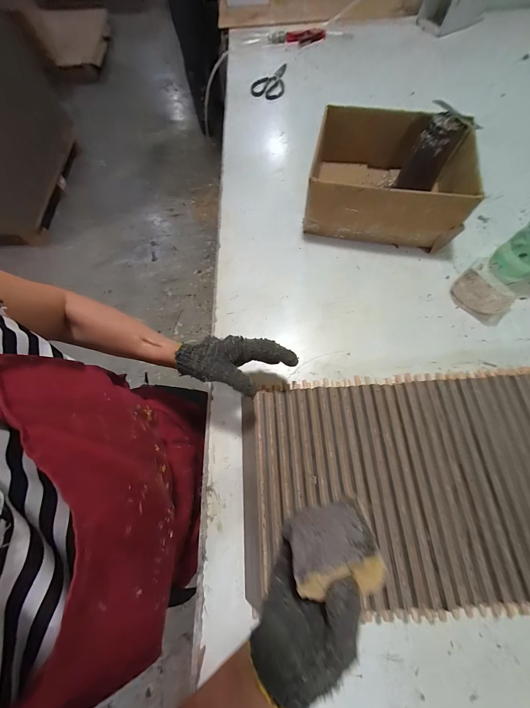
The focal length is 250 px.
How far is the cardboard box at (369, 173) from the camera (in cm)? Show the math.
Edge pixels: (306, 192), (484, 191)
Real size ≈ 38.9 cm
Size in the image = √((484 - 306)² + (192 - 191)²) = 178 px
Distance = focal length · real size / size in the image = 250 · 38.9 / 178 = 54.6 cm
